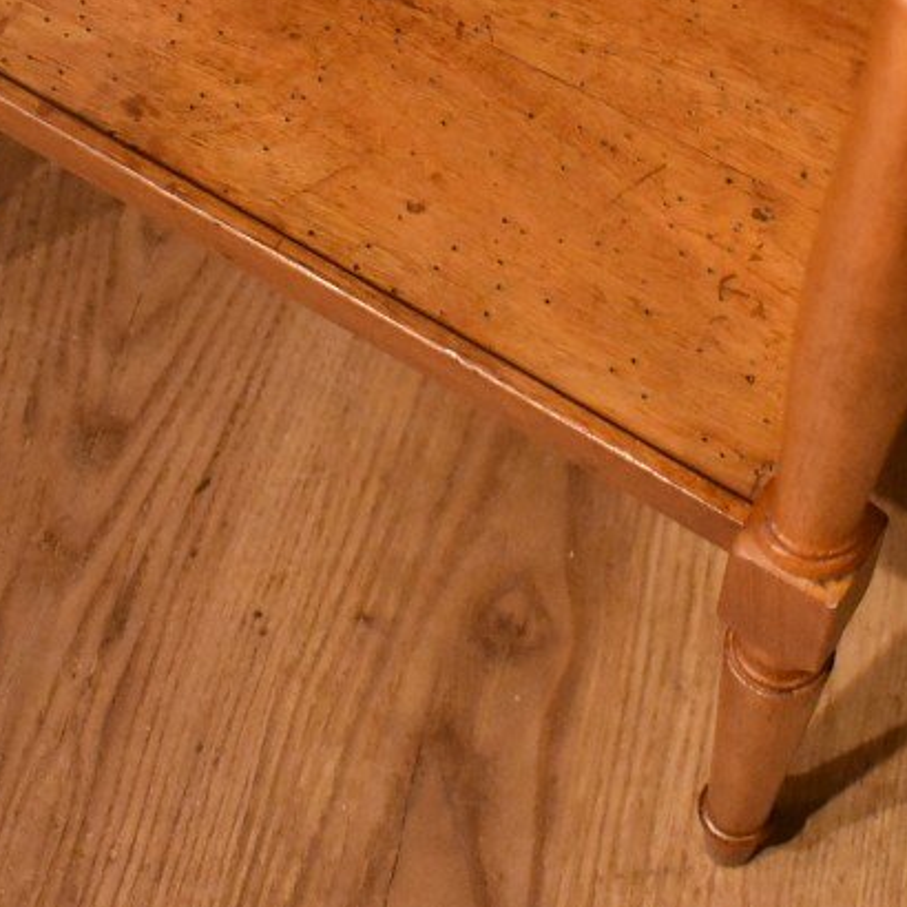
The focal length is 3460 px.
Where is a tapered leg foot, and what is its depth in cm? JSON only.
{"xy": [773, 669], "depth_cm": 113.8}
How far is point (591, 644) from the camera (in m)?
1.339
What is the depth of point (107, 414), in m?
1.396
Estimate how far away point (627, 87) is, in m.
1.166
